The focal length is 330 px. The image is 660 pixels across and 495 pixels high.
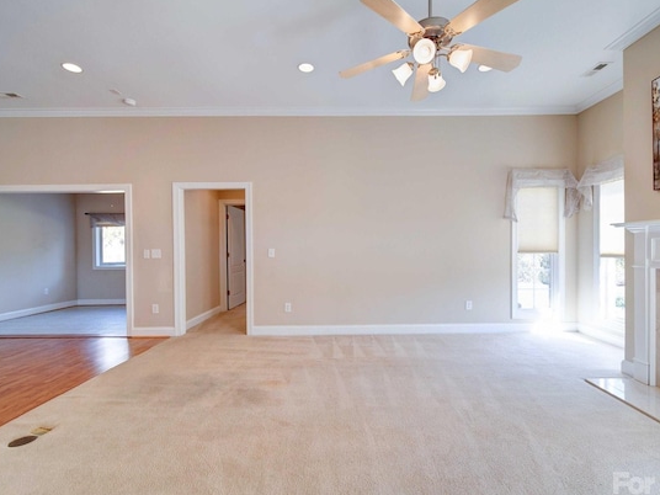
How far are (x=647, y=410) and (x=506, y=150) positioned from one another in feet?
10.9

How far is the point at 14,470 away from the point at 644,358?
183 inches

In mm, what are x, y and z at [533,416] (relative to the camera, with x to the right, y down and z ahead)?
(1477, 1223, 2269)

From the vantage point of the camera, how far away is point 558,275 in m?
4.43

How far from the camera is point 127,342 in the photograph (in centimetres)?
442

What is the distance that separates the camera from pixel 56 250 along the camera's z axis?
714 centimetres

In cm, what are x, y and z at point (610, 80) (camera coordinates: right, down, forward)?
(322, -191, 357)

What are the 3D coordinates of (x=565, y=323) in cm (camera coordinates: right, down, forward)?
(332, 106, 439)

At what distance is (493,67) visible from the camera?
7.19ft

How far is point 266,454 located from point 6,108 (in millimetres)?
5585

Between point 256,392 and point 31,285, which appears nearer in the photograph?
point 256,392

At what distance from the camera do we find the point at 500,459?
1822 millimetres

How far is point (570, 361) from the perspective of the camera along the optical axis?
3.31 m

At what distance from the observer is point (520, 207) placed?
175 inches

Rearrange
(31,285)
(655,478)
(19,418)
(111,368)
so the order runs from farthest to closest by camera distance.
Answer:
(31,285)
(111,368)
(19,418)
(655,478)

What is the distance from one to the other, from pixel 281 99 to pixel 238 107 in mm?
695

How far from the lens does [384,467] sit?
1803 mm

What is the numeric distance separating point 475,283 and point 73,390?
459 cm

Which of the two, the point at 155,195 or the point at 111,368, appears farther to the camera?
the point at 155,195

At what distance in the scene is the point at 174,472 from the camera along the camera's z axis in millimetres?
1839

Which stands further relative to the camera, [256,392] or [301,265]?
[301,265]

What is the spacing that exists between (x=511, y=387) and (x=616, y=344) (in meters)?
2.09

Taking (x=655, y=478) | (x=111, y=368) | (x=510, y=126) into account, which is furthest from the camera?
(x=510, y=126)
